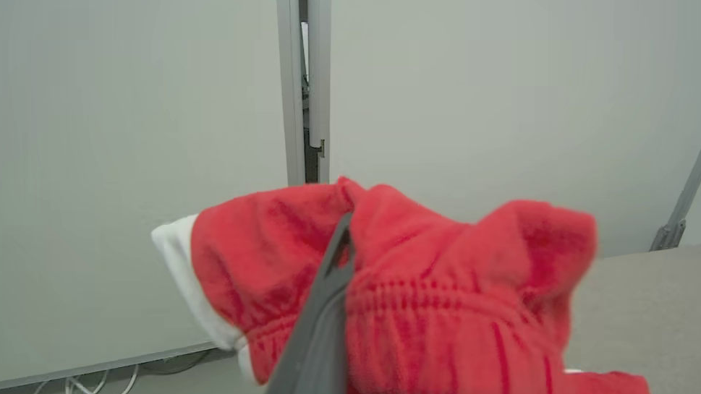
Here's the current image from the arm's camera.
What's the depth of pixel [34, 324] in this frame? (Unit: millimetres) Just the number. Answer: 616
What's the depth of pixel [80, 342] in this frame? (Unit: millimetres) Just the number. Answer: 655
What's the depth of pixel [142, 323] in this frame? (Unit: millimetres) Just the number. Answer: 675
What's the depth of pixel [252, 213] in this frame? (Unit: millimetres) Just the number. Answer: 113
